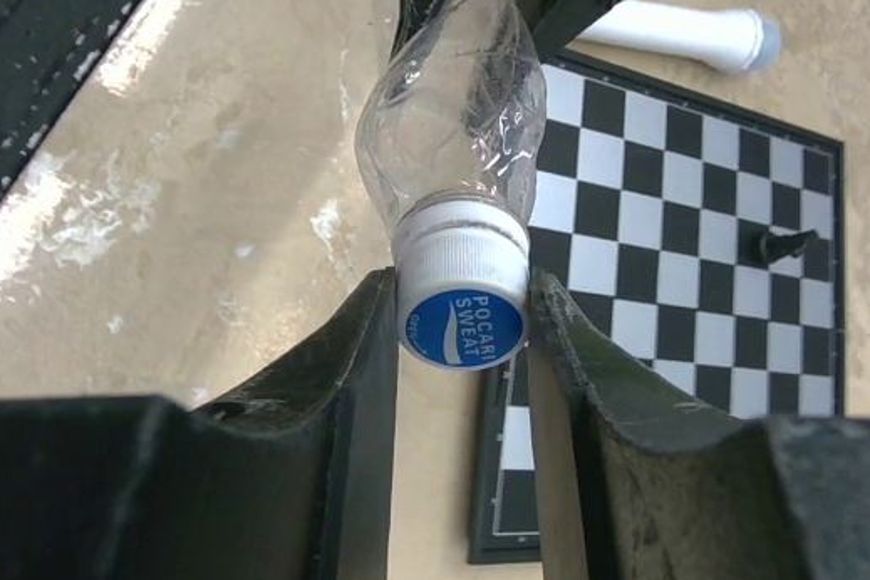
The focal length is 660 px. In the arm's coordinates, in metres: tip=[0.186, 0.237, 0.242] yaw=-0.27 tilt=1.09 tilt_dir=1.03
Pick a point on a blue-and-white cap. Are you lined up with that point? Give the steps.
Blue-and-white cap: pixel (461, 300)
Going straight down, the gripper lands at: (464, 288)
Gap right in the image: about -0.007 m
Gap up in the image: about -0.003 m
Image right, in the arm's axes = (cos(yaw), sin(yaw)) = (cos(-0.27), sin(-0.27)) = (0.964, -0.267)
Image up, in the arm's axes = (-sin(yaw), cos(yaw)) = (0.267, 0.964)
Move = gap right * image right + gap up * image up = -0.007 * (0.964, -0.267) + (-0.003) * (0.267, 0.964) = (-0.008, -0.001) m
Target = tip + move = (0.186, 0.237) + (-0.008, -0.001) = (0.178, 0.236) m
Length of the move = sqrt((-0.008)^2 + (-0.001)^2) = 0.008 m
Lined up (within 0.02 m)? 0.008 < 0.02, so yes
